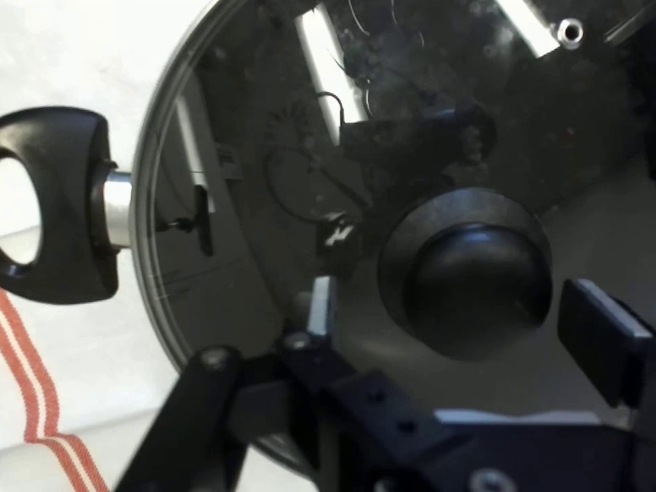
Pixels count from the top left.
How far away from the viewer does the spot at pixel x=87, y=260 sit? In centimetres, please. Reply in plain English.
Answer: The z-distance from the camera to the spot at pixel x=87, y=260 is 22.2 cm.
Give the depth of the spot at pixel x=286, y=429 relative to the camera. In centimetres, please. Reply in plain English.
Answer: The distance between the lens and the spot at pixel x=286, y=429 is 11.8 cm.
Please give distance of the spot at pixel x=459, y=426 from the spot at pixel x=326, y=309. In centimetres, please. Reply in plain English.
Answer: The Euclidean distance from the spot at pixel x=459, y=426 to the spot at pixel x=326, y=309 measures 5.3 cm.
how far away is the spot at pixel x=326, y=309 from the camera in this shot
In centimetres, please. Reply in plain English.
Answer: In camera coordinates, the spot at pixel x=326, y=309 has a depth of 13.8 cm.
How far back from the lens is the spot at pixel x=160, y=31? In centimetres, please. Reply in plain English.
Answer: The spot at pixel x=160, y=31 sits 28.6 cm from the camera.
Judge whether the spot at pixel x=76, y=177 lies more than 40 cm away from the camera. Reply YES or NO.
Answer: NO
